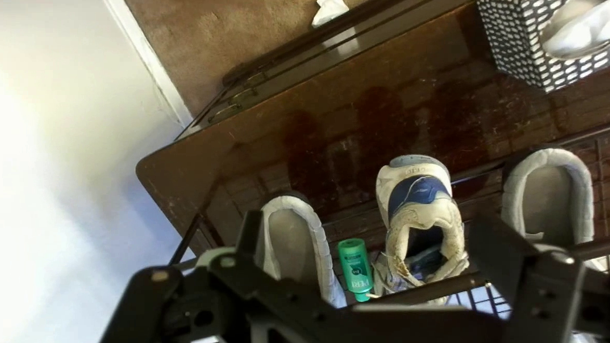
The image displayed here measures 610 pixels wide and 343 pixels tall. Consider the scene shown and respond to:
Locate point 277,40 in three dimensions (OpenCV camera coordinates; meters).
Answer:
(-0.094, -0.450, 1.314)

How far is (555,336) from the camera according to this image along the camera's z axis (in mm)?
77

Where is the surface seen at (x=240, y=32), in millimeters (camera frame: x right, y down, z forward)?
(-222, -477, 1307)

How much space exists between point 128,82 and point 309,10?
0.631 metres

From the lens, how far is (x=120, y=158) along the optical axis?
1.026m

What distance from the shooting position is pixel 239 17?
1.286 meters

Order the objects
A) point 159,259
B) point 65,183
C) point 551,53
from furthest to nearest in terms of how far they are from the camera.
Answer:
1. point 159,259
2. point 65,183
3. point 551,53

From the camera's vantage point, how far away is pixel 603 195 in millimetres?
638

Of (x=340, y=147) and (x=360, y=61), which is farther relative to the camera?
(x=340, y=147)

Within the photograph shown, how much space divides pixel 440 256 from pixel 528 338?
1.296ft

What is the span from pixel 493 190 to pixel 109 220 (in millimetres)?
822

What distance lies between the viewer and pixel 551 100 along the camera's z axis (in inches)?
22.59

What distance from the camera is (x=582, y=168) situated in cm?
42.5

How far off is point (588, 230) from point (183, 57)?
128.2 centimetres

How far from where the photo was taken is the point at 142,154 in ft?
3.688

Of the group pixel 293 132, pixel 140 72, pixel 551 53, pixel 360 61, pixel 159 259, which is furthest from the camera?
pixel 140 72

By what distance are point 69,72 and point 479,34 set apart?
0.949m

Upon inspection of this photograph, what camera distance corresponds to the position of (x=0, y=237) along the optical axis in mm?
651

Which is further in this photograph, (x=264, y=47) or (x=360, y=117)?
(x=264, y=47)

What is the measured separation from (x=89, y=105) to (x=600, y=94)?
1082mm

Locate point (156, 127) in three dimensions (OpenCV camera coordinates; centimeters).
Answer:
(-49.2, -14.6, 125.1)

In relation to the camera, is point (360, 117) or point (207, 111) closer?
point (360, 117)

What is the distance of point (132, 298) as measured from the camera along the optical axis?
9.6 centimetres
